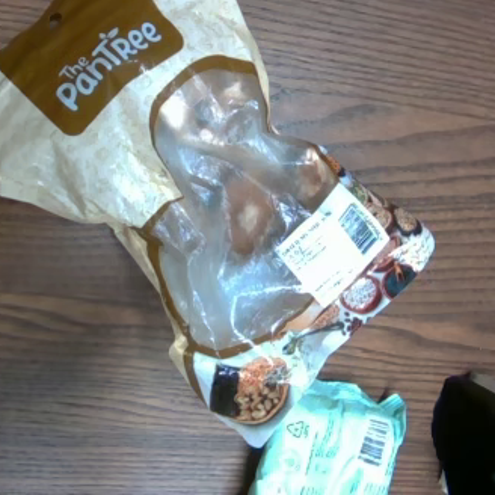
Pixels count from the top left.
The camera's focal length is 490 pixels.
Prompt: Hit the mint-green pack from its left side, as seen in the image: would it move toward the picture's middle? Return JSON.
Response: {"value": "no"}

Prompt: Mirror this picture across its vertical midline: is the mint-green pack now right or left of centre? Return JSON.
Response: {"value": "left"}

